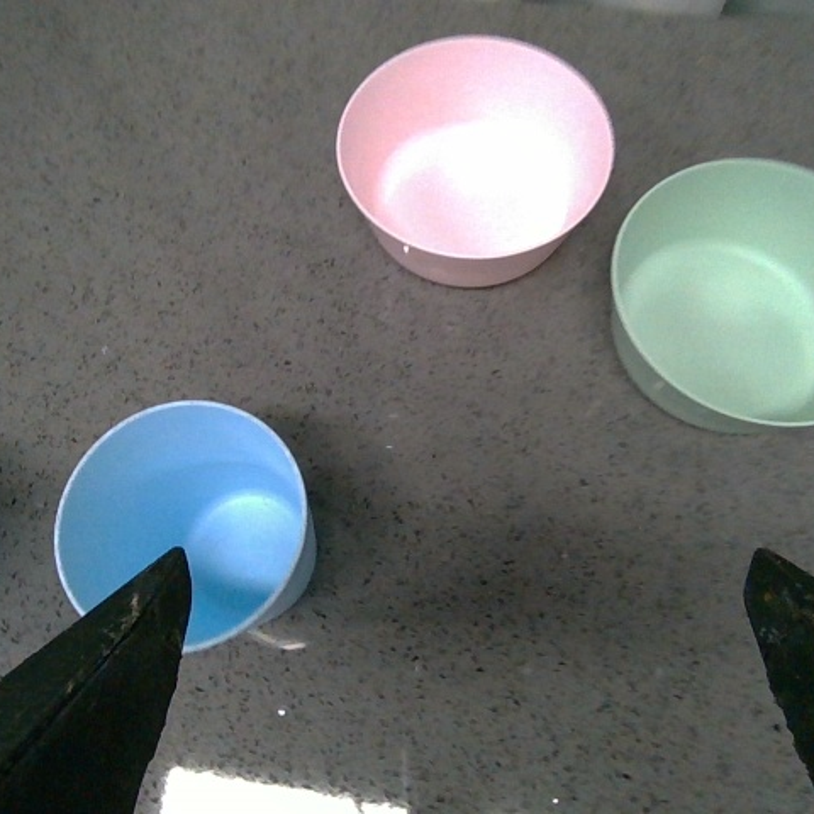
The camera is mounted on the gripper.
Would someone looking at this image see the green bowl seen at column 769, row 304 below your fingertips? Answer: No.
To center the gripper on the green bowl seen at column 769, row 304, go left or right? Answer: Right for the green bowl seen at column 769, row 304.
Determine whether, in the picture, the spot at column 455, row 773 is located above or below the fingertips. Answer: In the picture, the spot at column 455, row 773 is below the fingertips.
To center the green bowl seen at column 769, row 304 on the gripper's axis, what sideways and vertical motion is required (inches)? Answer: The gripper should go 6.2 inches right and 1.5 inches down.
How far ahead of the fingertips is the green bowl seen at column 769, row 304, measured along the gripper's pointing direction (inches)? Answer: Still 8.4 inches.
